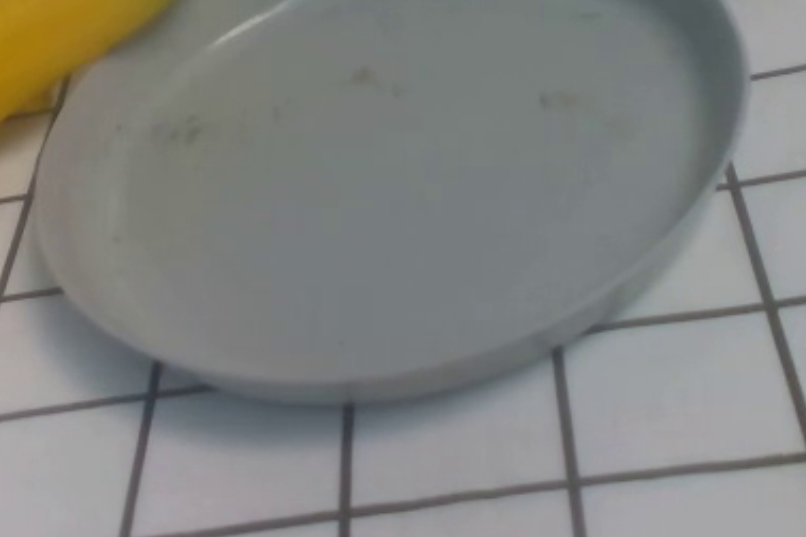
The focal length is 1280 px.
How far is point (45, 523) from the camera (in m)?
0.27
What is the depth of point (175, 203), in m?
0.34
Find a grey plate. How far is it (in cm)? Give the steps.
Pixel: (401, 143)
Endpoints: (40, 243), (746, 66)
Apparent size = √((746 − 40)² + (243 − 66)²) = 728 px
Actual size ≈ 17.9 cm
Distance from the camera = focal length × actual size / apparent size = 1280 × 17.9 / 728 = 31.5 cm
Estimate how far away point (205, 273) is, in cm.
31.8
